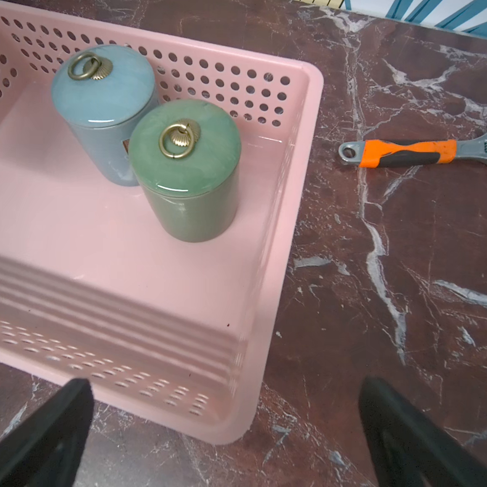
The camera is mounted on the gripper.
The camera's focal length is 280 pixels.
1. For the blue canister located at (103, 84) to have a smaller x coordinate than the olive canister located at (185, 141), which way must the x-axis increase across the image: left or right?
right
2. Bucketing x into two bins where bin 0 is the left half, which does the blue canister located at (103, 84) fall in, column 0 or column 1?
column 0
